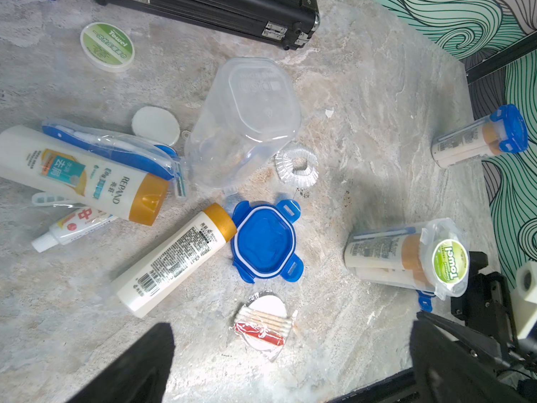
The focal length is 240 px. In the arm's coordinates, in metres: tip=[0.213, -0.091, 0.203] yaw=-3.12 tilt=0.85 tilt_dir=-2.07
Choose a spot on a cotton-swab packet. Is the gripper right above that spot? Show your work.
Cotton-swab packet: at (264, 324)
Spot straight below the gripper: (199, 282)
Gap right in the image ≈ 0.077 m
Gap up in the image ≈ -0.049 m
Image right, in the arm's axes = (cos(yaw), sin(yaw)) = (cos(-3.12), sin(-3.12)) = (-1.000, -0.022)
Image up, in the arm's axes = (-sin(yaw), cos(yaw)) = (0.022, -1.000)
Move = gap right × image right + gap up × image up = 0.077 × (-1.000, -0.022) + (-0.049) × (0.022, -1.000) = (-0.078, 0.047) m
Goal = tip + move = (0.213, -0.091) + (-0.078, 0.047) = (0.135, -0.044) m
Distance to move = √((-0.078)² + 0.047²) = 0.091 m
Lined up (within 0.02 m)? 0.091 ≥ 0.02, so no
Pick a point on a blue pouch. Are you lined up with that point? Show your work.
Blue pouch: at (112, 149)
Spot straight below the gripper: (199, 282)
Gap right in the image ≈ -0.091 m
Gap up in the image ≈ 0.111 m
Image right, in the arm's axes = (cos(yaw), sin(yaw)) = (cos(-3.12), sin(-3.12)) = (-1.000, -0.022)
Image up, in the arm's axes = (-sin(yaw), cos(yaw)) = (0.022, -1.000)
Move = gap right × image right + gap up × image up = -0.091 × (-1.000, -0.022) + 0.111 × (0.022, -1.000) = (0.093, -0.109) m
Goal = tip + move = (0.213, -0.091) + (0.093, -0.109) = (0.306, -0.200) m
Distance to move = √(0.093² + (-0.109)²) = 0.143 m
Lined up (within 0.02 m)? 0.143 ≥ 0.02, so no
